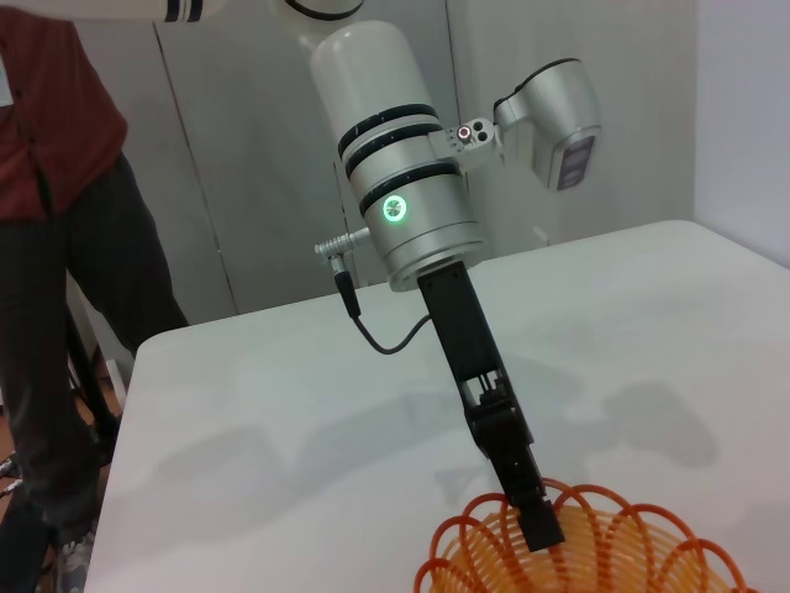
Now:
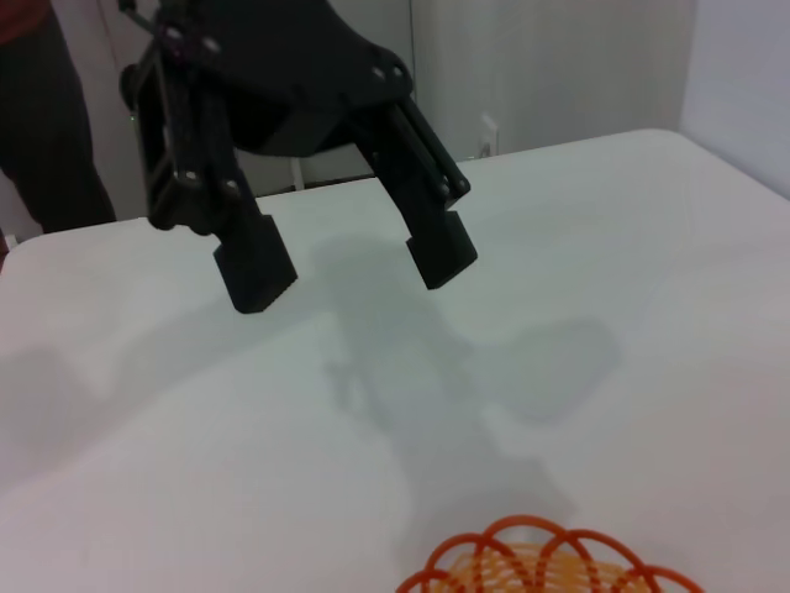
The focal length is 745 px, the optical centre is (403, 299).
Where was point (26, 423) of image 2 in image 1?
[162, 467]
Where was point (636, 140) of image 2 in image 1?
[656, 230]
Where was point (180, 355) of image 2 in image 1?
[278, 414]
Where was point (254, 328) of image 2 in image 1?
[335, 391]
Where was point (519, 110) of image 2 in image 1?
[562, 219]
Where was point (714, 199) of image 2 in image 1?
[724, 272]
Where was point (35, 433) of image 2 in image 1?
[169, 474]
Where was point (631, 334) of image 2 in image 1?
[649, 379]
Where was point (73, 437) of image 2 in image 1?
[198, 475]
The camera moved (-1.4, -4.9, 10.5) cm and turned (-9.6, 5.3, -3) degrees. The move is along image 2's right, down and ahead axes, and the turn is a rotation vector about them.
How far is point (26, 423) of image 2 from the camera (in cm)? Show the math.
Same point in image 1: (162, 467)
Lens distortion: small
Corrected for the turn = (162, 467) rotated by (9.6, -5.3, 3) degrees = (84, 328)
Shift in y = 328 - 423 = -95 px
Pixels from centre = 328 - 299 = 29 px
Depth = (focal length * move down - pixels from centre * move ahead) / shift = (745 * (-4.9) - 29 * 10.5) / (-95) = (-3650.5 - 304.5) / (-95) = -3955 / (-95) = 41.6 cm
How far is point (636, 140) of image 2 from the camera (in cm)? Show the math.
Same point in image 1: (656, 230)
Lens distortion: small
Corrected for the turn = (656, 230) rotated by (9.6, -5.3, 3) degrees = (594, 116)
Shift in x = 594 - 636 = -42 px
Pixels from centre = 594 - 403 = 191 px
Depth = (focal length * move right - pixels from centre * move ahead) / shift = (745 * (-1.4) - 191 * 10.5) / (-42) = (-1043 - 2005.5) / (-42) = -3048.5 / (-42) = 72.6 cm
